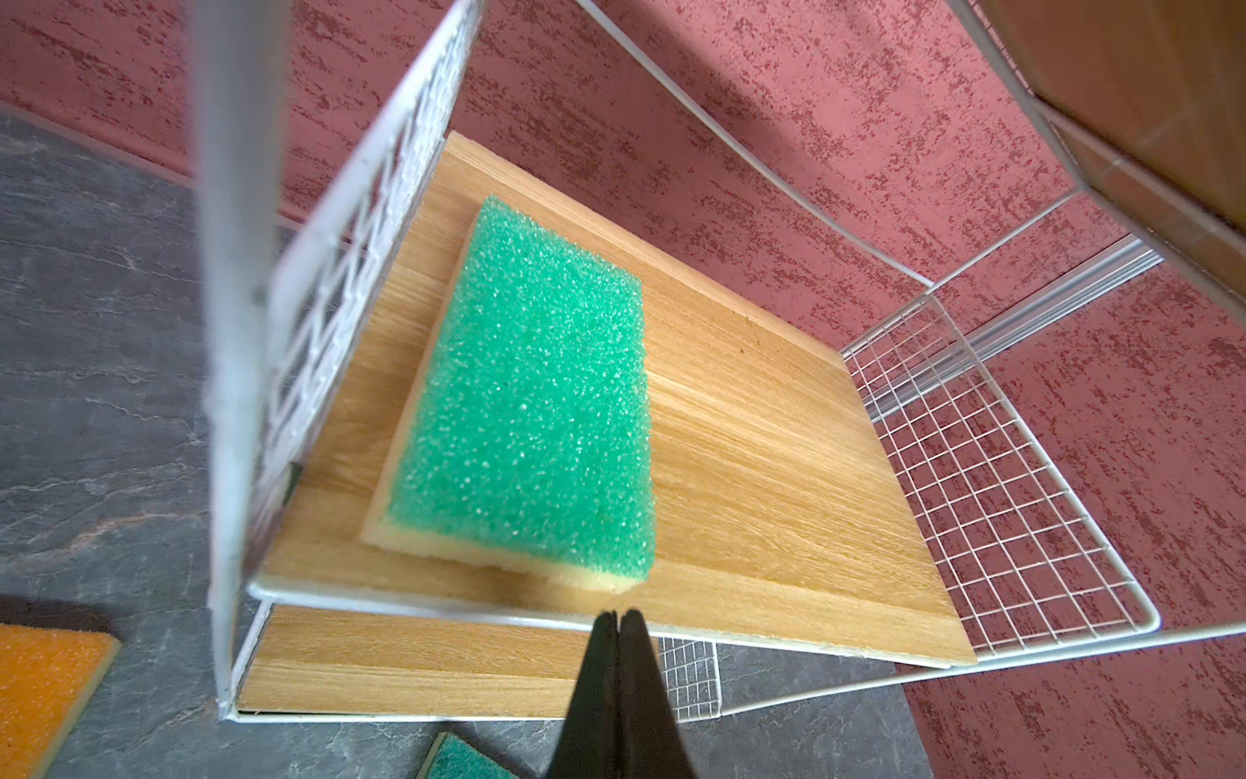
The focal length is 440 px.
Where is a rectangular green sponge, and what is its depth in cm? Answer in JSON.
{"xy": [516, 485], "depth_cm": 10.7}
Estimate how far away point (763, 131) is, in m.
0.40
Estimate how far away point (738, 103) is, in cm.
38.0
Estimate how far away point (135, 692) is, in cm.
22.5
